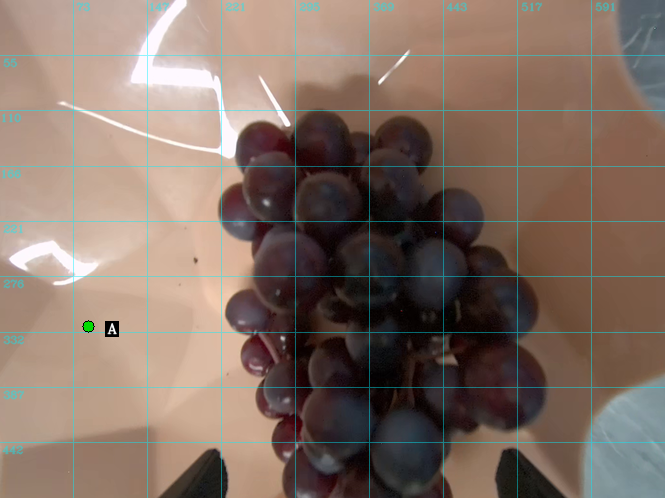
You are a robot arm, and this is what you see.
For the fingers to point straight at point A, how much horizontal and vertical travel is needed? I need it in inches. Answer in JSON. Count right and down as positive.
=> {"right_in": -4.6, "down_in": -0.4}
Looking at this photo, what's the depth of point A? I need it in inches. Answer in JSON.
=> {"answer_in": 5.4}
